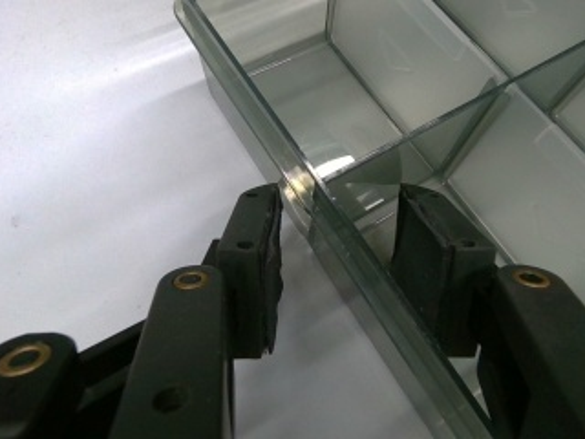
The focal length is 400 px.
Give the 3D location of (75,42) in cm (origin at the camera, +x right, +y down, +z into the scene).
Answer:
(-7.4, -6.1, 14.0)

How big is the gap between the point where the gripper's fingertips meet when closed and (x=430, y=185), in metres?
0.027

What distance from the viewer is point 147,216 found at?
0.381 ft

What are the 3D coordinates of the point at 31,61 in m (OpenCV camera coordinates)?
(-0.087, -0.053, 0.137)

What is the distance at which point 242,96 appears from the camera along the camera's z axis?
8.5 centimetres

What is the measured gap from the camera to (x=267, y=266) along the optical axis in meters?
0.079

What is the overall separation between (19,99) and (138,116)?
0.126 ft

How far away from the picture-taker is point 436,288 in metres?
0.073

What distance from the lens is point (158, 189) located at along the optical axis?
11.9cm

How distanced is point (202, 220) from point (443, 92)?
7.5 cm

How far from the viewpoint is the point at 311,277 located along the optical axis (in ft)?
0.360

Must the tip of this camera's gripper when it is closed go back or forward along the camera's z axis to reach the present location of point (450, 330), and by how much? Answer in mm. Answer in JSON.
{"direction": "back", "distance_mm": 38}

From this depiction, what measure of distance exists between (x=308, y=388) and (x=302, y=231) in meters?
0.041

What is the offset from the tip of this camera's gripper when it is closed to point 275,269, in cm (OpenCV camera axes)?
(-2.0, 0.9, -2.3)

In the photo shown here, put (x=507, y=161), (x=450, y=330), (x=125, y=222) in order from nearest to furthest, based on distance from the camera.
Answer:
(x=450, y=330)
(x=507, y=161)
(x=125, y=222)

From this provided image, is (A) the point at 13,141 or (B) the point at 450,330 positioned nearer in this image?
(B) the point at 450,330

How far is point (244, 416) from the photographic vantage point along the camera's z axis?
0.316ft

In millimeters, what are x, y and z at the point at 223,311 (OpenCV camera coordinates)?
(-10, 14, 61)

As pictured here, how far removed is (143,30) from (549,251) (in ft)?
0.483

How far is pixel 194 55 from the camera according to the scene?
139 millimetres

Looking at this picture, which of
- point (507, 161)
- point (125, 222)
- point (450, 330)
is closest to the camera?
point (450, 330)

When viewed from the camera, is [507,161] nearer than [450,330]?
No

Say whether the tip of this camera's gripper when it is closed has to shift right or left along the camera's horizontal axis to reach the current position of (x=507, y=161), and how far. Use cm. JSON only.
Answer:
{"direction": "right", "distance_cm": 3.7}

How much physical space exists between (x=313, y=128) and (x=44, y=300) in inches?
3.54

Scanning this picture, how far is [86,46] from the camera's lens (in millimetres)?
140

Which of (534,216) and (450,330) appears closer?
(450,330)
